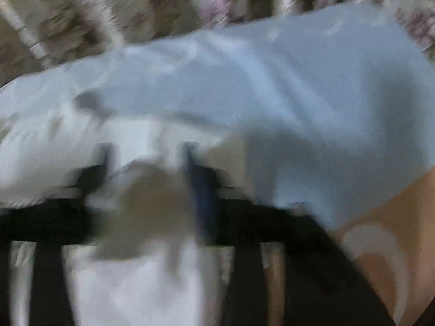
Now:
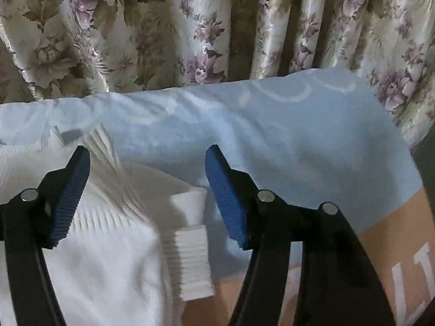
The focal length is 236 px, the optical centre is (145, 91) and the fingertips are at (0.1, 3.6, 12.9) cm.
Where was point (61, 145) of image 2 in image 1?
[75, 109]
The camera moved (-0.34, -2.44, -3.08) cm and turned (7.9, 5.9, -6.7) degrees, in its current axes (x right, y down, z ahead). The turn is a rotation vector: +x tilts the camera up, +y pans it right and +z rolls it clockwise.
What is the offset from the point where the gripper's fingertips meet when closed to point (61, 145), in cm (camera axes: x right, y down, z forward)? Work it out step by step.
Same point in image 1: (75, 109)
Lens distortion: too large to triangulate
Depth by eye ~ 27.0 cm
Right of the camera ~ -10.3 cm
Down from the camera ~ 6.6 cm
Offset = (right, down, depth) - fingertips = (-10.3, 6.6, 27.0) - (0.1, 3.6, 12.9) = (-10.4, 3.0, 14.1) cm
Is that point where the fingertips would close? no
